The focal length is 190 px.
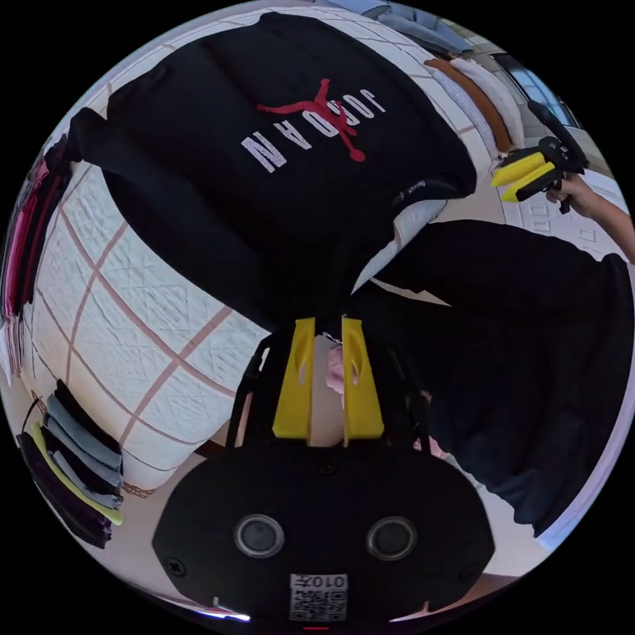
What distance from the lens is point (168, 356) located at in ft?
0.641

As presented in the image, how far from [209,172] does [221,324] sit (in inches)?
7.07

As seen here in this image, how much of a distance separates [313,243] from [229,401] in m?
0.260

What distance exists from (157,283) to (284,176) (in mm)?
196

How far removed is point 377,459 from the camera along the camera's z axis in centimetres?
4.7

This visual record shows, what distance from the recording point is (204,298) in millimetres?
194

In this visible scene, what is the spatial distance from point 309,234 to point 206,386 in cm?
24.8

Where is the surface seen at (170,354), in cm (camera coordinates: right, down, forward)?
(-19.9, 4.1, 19.6)

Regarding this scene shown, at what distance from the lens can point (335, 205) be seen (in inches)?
7.89

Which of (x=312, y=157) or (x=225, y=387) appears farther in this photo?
(x=225, y=387)

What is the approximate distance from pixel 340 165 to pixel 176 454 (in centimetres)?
57.1

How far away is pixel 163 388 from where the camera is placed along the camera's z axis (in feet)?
0.670

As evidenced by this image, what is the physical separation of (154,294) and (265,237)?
0.508ft

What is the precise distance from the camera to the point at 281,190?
6.84 inches

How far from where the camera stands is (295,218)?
190 millimetres

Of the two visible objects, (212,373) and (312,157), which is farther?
(212,373)

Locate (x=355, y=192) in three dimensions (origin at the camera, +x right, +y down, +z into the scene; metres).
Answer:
(0.045, -0.167, 0.202)

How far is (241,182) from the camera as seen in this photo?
157 mm

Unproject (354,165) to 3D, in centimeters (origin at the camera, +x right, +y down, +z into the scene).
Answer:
(4.4, -20.5, 18.8)

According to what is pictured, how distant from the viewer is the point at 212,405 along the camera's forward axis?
246 millimetres
